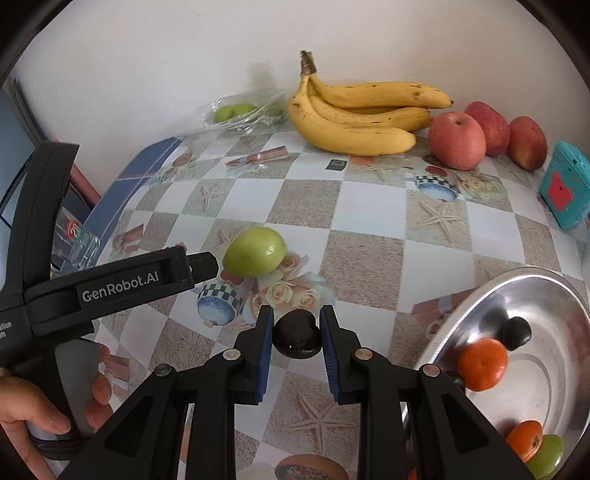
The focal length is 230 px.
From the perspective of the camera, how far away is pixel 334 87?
23.8 cm

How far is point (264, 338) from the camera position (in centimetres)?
9.1

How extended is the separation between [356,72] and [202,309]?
39.2cm

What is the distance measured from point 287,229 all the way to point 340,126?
14.3 cm

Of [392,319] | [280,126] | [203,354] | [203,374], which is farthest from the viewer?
[280,126]

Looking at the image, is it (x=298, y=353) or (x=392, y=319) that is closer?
(x=298, y=353)

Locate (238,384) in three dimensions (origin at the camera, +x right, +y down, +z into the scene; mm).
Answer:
(-19, 45, 67)

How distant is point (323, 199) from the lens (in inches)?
8.67

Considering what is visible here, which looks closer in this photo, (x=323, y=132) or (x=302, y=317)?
(x=302, y=317)

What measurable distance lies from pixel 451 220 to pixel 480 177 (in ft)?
0.316

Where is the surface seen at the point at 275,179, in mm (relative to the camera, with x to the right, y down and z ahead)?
(-21, -88, 257)

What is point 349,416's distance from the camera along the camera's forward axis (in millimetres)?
122

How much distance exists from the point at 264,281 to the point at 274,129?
274mm

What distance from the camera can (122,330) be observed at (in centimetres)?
20.5

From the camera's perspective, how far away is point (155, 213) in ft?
0.966

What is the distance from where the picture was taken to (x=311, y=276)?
185 millimetres

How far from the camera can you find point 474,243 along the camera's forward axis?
0.509ft

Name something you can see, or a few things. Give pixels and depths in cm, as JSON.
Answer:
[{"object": "bench", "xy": [369, 206], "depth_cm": 20.2}, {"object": "small dark round fruit", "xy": [296, 334], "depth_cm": 10.9}, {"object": "half-cut-off steel bowl", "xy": [479, 295], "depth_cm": 10.7}]
